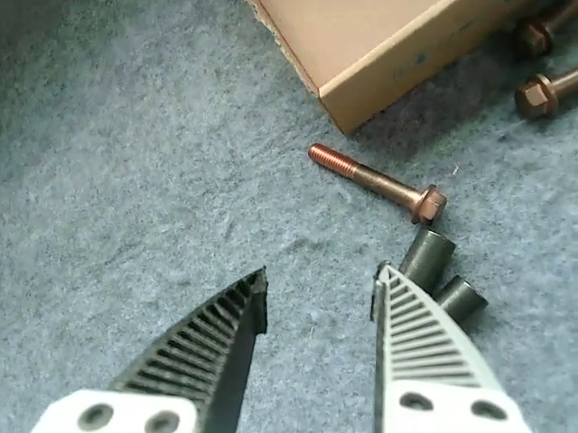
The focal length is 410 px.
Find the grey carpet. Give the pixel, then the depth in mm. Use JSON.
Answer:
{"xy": [135, 134], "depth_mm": 274}

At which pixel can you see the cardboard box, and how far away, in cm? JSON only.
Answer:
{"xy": [388, 54], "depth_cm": 16.5}

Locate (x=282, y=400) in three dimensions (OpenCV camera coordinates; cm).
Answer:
(-0.3, 9.8, 21.7)

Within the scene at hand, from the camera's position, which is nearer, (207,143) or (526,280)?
(526,280)

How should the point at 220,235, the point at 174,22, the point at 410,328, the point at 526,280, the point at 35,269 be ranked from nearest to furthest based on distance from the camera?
1. the point at 410,328
2. the point at 526,280
3. the point at 220,235
4. the point at 174,22
5. the point at 35,269

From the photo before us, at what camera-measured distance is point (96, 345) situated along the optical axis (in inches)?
10.53

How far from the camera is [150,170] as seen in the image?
0.27 metres

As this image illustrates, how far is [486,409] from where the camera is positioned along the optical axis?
0.07m

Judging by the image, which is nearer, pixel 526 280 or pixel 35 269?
pixel 526 280

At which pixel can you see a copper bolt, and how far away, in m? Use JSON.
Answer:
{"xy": [375, 184], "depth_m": 0.202}

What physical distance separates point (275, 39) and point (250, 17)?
24mm

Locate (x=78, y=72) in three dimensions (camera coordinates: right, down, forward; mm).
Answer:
(-154, -105, 300)

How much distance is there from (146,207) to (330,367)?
0.495ft

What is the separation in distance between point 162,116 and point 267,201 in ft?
0.32

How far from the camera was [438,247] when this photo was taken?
0.18 m

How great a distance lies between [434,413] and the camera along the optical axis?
0.07m

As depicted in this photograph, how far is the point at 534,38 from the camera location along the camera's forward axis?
178mm

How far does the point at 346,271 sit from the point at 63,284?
0.656 feet

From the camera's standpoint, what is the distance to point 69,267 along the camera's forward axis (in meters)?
0.28

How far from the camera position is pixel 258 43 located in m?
0.25
